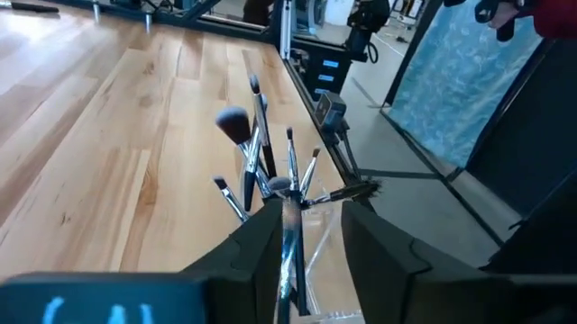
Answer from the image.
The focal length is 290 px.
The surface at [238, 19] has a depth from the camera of 83.2 cm.
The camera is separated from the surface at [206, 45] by 65.9 cm.
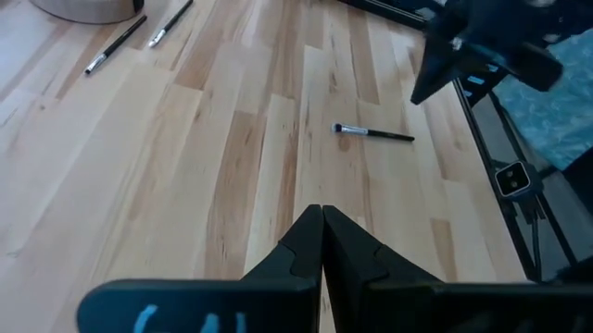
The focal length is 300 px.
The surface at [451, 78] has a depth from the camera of 31.7 cm.
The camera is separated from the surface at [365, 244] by 7.4 cm.
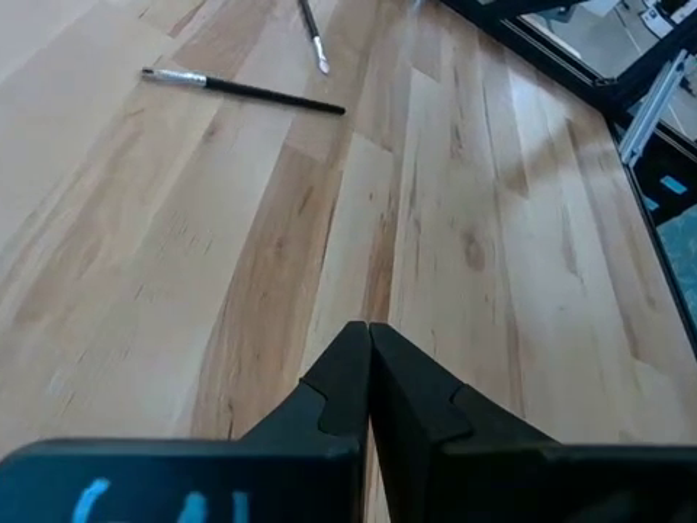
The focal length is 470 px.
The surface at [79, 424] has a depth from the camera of 16.1 cm.
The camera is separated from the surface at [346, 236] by 28.1 cm.
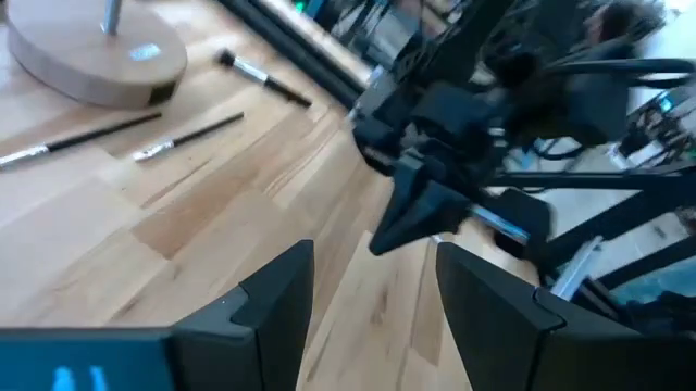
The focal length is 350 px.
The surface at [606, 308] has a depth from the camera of 63.0 cm.
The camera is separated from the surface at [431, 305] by 40.7 cm.
